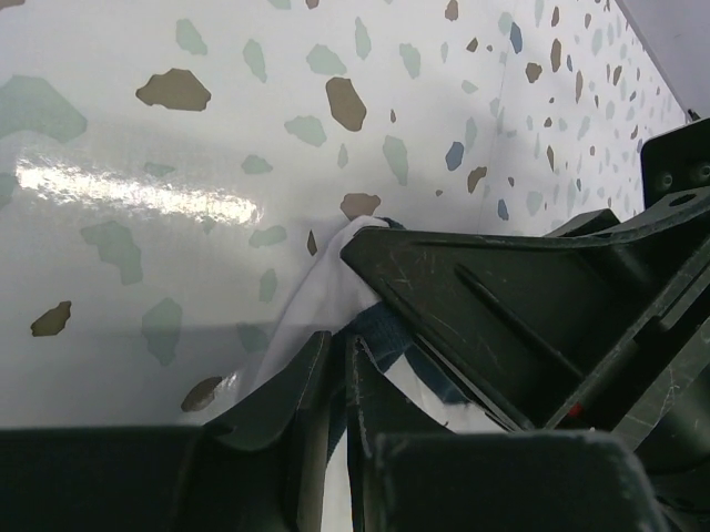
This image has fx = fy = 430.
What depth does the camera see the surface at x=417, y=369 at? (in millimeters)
Roughly 201 mm.

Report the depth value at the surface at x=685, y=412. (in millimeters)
Maybe 137 mm.

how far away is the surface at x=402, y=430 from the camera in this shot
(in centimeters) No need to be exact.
Looks like 7 cm.

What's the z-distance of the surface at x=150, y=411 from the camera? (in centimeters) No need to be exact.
About 13 cm.

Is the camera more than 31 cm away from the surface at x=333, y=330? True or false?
false

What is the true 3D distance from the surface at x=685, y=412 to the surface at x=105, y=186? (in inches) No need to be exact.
approx 7 in

